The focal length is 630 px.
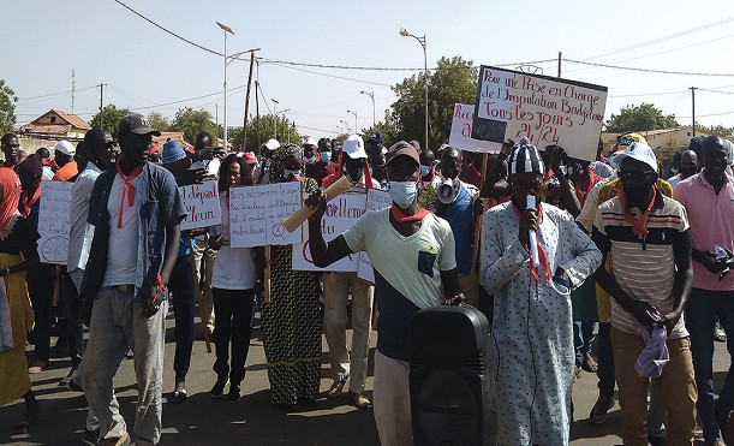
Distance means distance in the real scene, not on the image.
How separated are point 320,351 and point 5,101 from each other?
56.1m

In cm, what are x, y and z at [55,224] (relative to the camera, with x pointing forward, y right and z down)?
(615, -303, 1)

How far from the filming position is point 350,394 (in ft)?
18.5

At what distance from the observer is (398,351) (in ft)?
10.8

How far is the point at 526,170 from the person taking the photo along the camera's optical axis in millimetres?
3291

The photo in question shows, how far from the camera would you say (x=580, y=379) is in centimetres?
612

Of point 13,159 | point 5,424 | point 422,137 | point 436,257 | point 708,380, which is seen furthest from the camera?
point 422,137

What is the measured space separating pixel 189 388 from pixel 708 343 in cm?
451

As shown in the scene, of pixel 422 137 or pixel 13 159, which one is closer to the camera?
pixel 13 159

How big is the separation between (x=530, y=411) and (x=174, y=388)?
382 centimetres

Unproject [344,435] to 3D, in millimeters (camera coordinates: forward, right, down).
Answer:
(4914, -178, 1656)

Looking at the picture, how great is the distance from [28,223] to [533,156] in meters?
4.30

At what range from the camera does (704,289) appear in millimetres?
4539

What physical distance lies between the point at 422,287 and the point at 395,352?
1.21 ft

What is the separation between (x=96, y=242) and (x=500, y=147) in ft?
10.7

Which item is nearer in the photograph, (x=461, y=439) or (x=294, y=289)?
(x=461, y=439)

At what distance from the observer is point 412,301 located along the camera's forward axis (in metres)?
3.33

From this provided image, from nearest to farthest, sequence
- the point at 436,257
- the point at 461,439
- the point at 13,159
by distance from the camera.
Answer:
the point at 461,439 < the point at 436,257 < the point at 13,159

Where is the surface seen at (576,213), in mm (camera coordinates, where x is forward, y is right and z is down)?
(4961, 1643, -76)

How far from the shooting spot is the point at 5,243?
530 cm

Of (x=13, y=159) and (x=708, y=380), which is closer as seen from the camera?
(x=708, y=380)

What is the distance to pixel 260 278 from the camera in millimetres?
5746

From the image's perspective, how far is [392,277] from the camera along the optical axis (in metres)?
3.36
